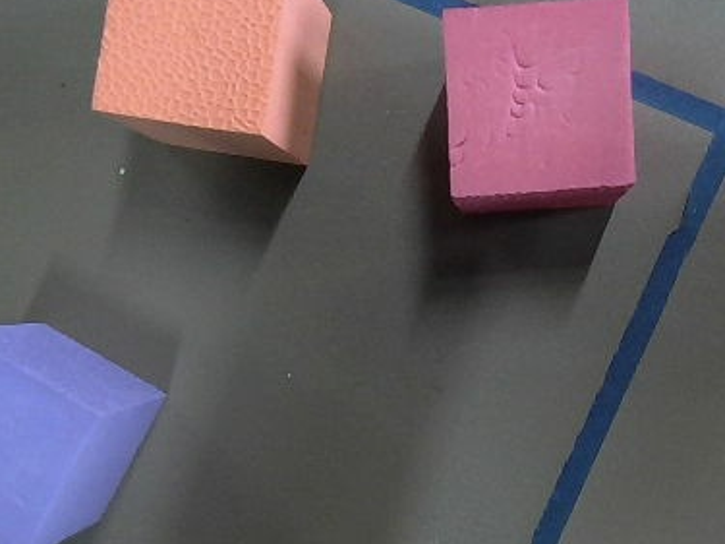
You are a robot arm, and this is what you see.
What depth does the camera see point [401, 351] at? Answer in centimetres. 35.0
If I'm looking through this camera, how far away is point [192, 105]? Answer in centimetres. 30.5
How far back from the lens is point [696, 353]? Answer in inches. 13.0
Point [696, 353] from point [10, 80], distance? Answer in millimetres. 293
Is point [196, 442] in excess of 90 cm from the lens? no
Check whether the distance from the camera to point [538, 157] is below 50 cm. yes
